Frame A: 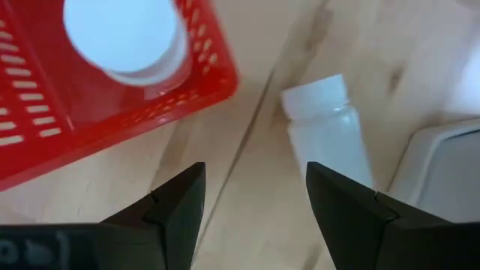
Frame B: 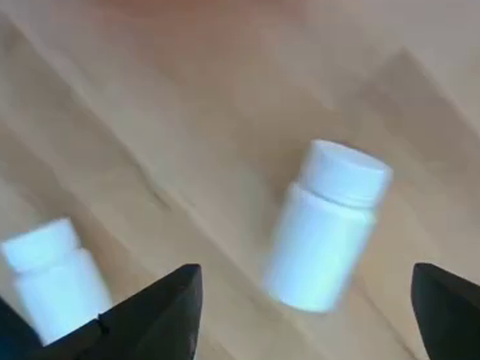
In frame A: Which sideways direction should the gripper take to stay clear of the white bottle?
Left

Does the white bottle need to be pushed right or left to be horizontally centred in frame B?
Left

